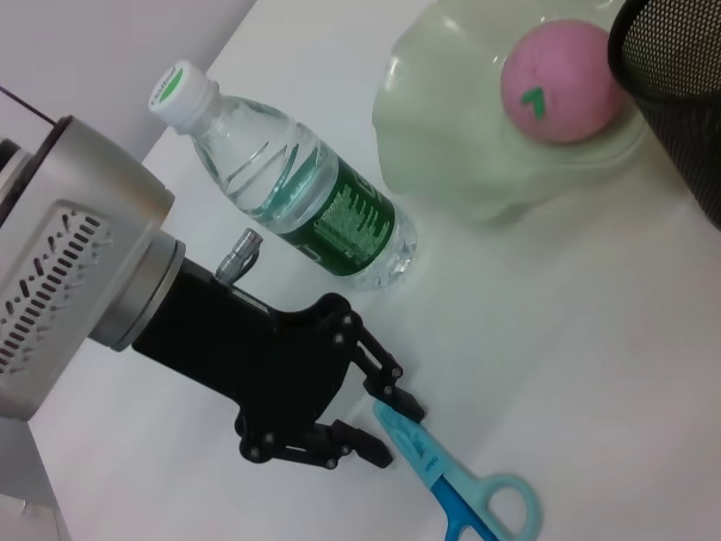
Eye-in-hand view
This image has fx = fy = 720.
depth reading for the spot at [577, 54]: 368 mm.
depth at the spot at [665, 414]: 304 mm.
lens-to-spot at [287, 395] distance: 326 mm.
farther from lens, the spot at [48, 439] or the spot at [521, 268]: The spot at [48, 439].
